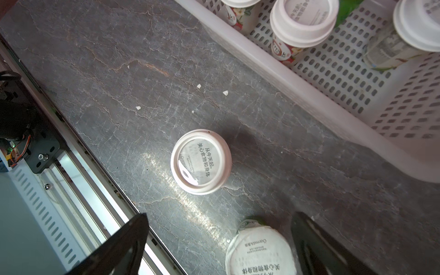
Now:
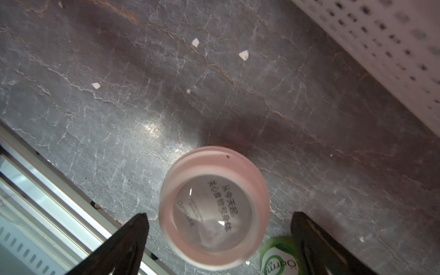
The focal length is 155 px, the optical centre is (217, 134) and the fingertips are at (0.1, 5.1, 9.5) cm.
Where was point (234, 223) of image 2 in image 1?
[211, 171]
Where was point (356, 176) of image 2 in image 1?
[300, 167]
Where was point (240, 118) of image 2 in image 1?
[223, 128]
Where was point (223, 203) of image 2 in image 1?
[205, 159]
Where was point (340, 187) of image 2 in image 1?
[291, 175]
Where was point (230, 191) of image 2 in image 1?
[210, 152]
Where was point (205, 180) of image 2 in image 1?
[196, 143]
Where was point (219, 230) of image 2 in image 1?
[202, 175]
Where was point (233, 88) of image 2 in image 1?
[219, 110]
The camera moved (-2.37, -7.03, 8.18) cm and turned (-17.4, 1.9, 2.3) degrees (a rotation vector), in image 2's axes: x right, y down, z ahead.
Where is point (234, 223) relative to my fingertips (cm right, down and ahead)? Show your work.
Match in image 1: (211, 171)
Lens distortion: small
Without the rotation = (211, 171) rotated by (17.4, -1.9, -2.3) degrees = (207, 124)
Disparity in y = 124 - 223 = -99 px
Pixels from centre = 124 - 134 = -10 px
Depth = (focal length * move down - pixels from centre * move ahead) / disparity = (155 * (-7.03) - (-10) * 8.18) / (-99) = (-1089.65 - (-81.8)) / (-99) = -1007.85 / (-99) = 10.2 cm
Right of the camera ~ 1.1 cm
Down from the camera ~ 5.5 cm
From the fingertips = (right, down, depth) - fingertips = (1.1, 5.5, 10.2) - (0.1, 5.1, 9.5) = (1.0, 0.4, 0.7) cm
Between the fingers? yes
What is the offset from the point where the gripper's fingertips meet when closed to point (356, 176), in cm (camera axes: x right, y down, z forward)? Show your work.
Match in image 1: (300, 167)
Lens distortion: small
Without the rotation = (300, 167) rotated by (17.4, -1.9, -2.3) degrees = (293, 116)
Disparity in x = 293 - 356 = -63 px
Pixels from centre = 293 - 217 = 76 px
Depth = (focal length * move right - pixels from centre * move ahead) / disparity = (155 * (-2.37) - 76 * 8.18) / (-63) = (-367.35 - 621.68) / (-63) = -989.03 / (-63) = 15.7 cm
Right of the camera ~ 14.2 cm
Down from the camera ~ 4.0 cm
From the fingertips = (right, down, depth) - fingertips = (14.2, 4.0, 15.7) - (0.1, 5.1, 9.5) = (14.1, -1.1, 6.2) cm
Between the fingers? no
